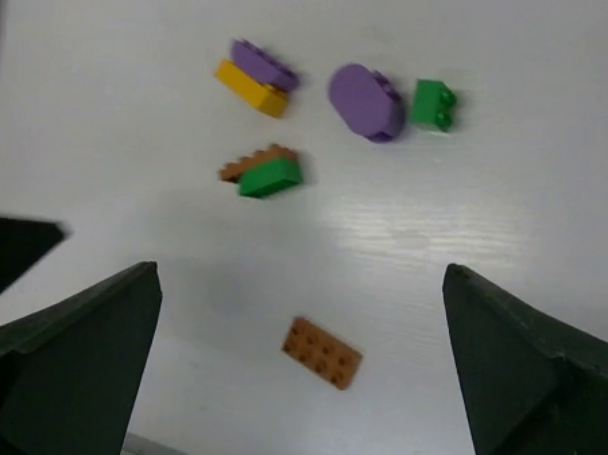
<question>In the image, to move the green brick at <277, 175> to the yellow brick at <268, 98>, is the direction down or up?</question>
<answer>up</answer>
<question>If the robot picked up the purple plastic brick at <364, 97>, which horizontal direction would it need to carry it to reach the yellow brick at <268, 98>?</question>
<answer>left</answer>
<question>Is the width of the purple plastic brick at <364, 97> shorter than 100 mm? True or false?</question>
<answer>true</answer>
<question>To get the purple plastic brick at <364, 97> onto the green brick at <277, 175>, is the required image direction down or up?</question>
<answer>down</answer>
